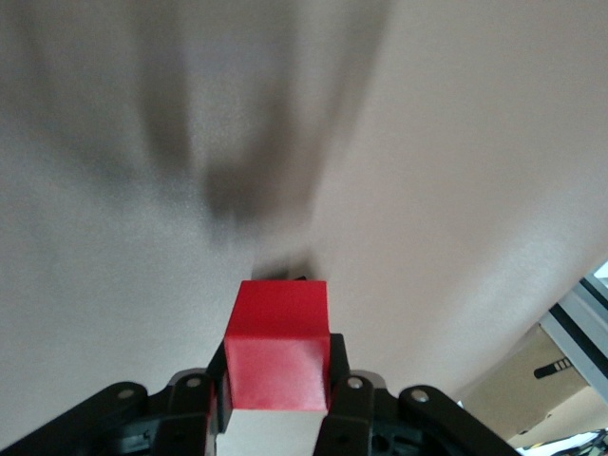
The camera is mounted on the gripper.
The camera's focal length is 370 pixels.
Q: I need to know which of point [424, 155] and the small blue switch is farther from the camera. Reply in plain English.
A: No small blue switch in view, so I can't say.
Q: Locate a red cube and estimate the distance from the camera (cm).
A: [278, 343], 12 centimeters
